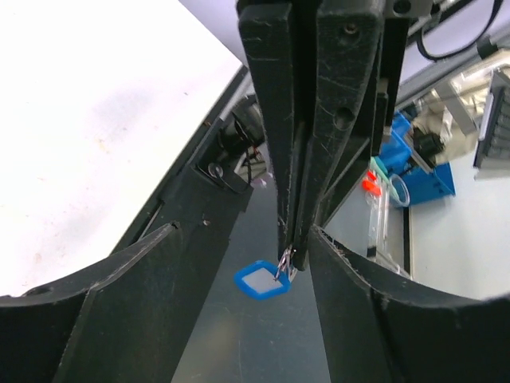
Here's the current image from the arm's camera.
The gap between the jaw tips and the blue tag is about 3 centimetres.
